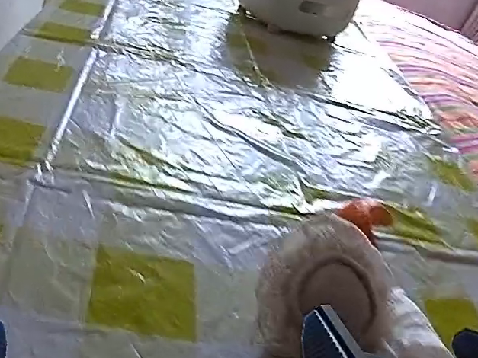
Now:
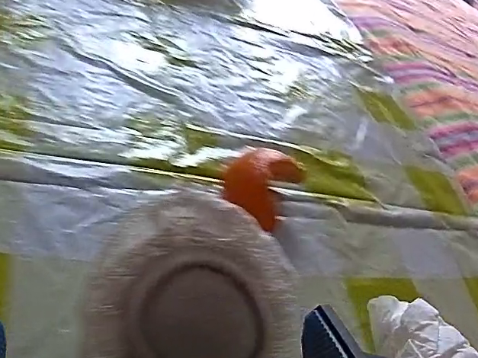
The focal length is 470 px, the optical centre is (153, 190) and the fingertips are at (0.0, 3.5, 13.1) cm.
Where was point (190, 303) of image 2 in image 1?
[331, 287]
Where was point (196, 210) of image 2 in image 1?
[332, 226]
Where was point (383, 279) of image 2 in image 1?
[450, 300]
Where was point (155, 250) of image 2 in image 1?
[306, 252]
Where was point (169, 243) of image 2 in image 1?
[315, 247]
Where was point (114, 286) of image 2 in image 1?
[279, 276]
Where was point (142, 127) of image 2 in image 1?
[272, 183]
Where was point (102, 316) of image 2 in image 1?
[271, 296]
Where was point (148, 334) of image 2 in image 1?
[303, 307]
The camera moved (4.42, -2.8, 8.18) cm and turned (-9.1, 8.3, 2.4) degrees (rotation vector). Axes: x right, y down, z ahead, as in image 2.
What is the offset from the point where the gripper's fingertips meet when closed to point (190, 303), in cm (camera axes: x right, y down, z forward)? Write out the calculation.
Match in image 1: (331, 287)
Lens distortion: large, but it mostly cancels out here
Corrected for the turn = (331, 287) rotated by (9.1, -8.3, -2.4) degrees = (256, 203)
Parallax in y = 203 − 303 = -100 px
Pixels from centre = 203 − 190 = 13 px
Depth = (focal length × move down − pixels from centre × move ahead) / parallax = (470 × (-2.8) − 13 × 8.18) / (-100) = (-1316 − 106.34) / (-100) = -1422.34 / (-100) = 14.2 cm
Right of the camera = (x − centre x) × depth / focal length = (190 − 153) × 14.2 / 470 = 1.1 cm
Down from the camera = (y − centre y) × depth / focal length = (303 − 190) × 14.2 / 470 = 3.4 cm
From the fingertips = (right, down, depth) − fingertips = (1.1, 3.4, 14.2) − (0.0, 3.5, 13.1) = (1.1, -0.1, 1.1) cm
Between the fingers? maybe
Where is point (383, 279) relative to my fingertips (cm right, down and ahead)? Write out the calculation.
Match in image 1: (450, 300)
Lens distortion: too large to triangulate
Depth by eye ≈ 24.3 cm
Right of the camera ≈ 13.2 cm
Down from the camera ≈ 5.1 cm
From the fingertips = (right, down, depth) − fingertips = (13.2, 5.1, 24.3) − (0.0, 3.5, 13.1) = (13.2, 1.6, 11.2) cm
Between the fingers? no
